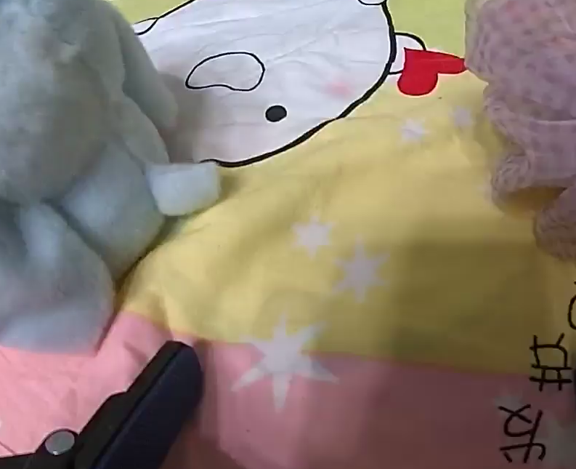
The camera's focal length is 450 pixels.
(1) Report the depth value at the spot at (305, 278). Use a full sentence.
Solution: Looking through the camera, the spot at (305, 278) is about 124 millimeters away.
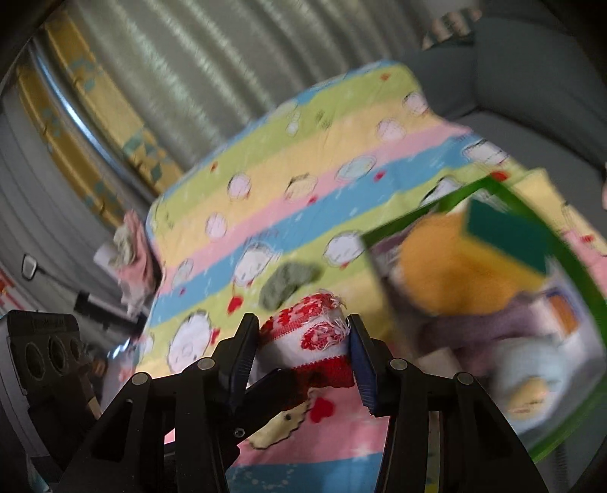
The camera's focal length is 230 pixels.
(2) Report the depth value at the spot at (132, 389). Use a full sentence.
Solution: Looking through the camera, the spot at (132, 389) is about 55 millimeters away.
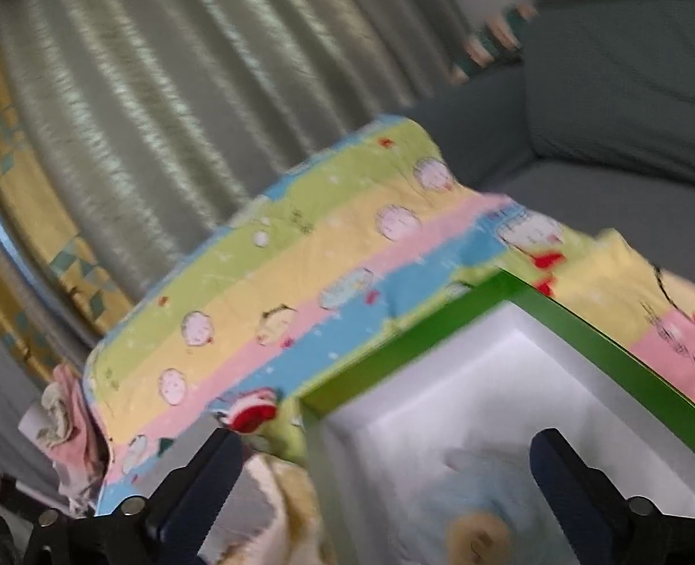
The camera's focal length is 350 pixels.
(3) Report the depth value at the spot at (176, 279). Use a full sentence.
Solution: Looking through the camera, the spot at (176, 279) is about 717 millimeters away.
